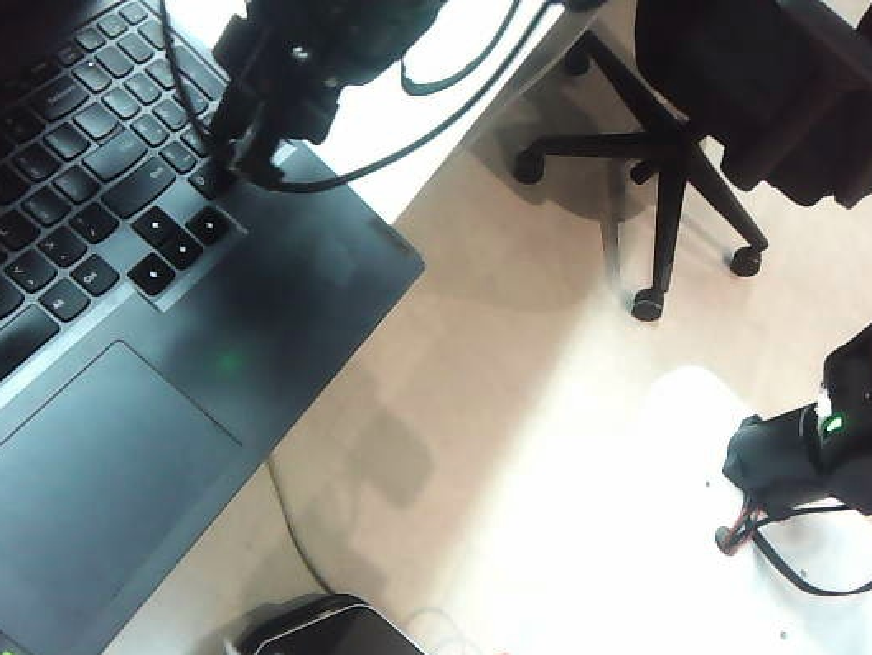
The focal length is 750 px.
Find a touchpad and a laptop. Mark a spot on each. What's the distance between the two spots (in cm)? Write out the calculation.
Touchpad: at (48, 528), depth ~ 30.6 cm
Laptop: at (84, 330), depth ~ 33.6 cm
Difference in the image plane ~ 8.3 cm
Depth difference = 33.6 - 30.6 = 3.0 cm
Distance = sqrt(difference in the image plane**2 + depth difference**2) = sqrt(8.3**2 + 3.0**2) = 8.8 cm
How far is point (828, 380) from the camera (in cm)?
44.9
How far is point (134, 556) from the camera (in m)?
0.317
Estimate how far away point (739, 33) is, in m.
1.211
